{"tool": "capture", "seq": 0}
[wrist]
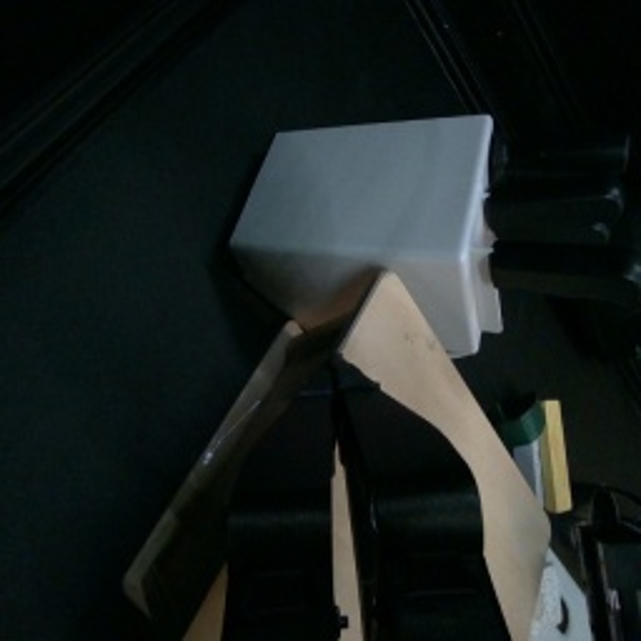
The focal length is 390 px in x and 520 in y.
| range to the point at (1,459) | 18 cm |
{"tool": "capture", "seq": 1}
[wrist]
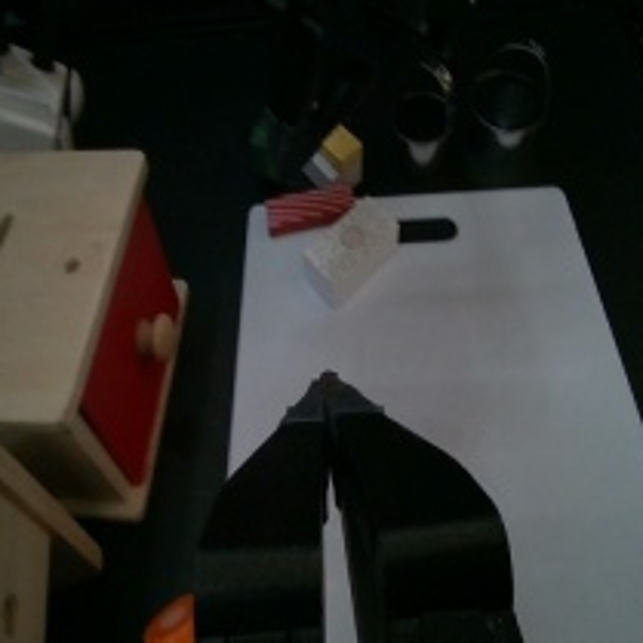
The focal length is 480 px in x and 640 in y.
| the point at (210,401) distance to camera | 35 cm |
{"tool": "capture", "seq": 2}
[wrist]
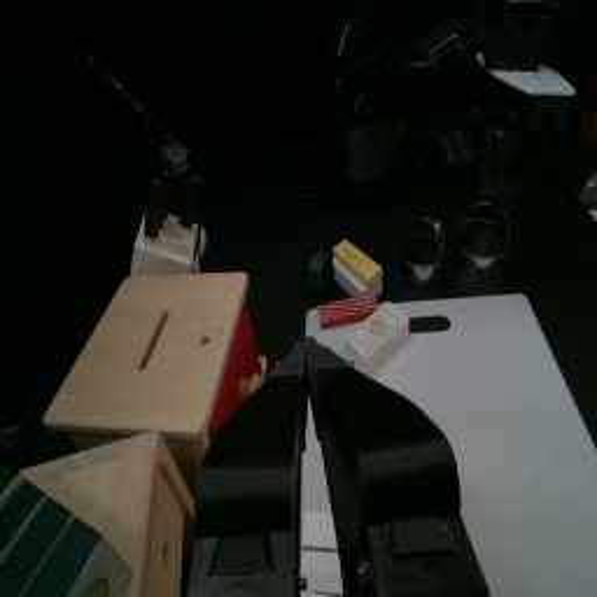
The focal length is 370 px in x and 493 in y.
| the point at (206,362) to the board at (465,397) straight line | 26 cm |
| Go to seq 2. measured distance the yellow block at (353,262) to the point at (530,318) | 21 cm |
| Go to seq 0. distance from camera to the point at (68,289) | 20 cm |
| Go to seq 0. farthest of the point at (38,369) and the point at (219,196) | the point at (219,196) |
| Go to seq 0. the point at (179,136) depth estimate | 24 cm |
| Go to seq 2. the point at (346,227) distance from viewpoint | 59 cm |
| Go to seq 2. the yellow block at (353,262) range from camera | 48 cm |
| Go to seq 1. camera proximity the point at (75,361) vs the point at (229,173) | the point at (75,361) |
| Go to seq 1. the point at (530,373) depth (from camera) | 34 cm |
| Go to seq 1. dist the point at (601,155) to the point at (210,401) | 37 cm |
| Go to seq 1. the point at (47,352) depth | 24 cm |
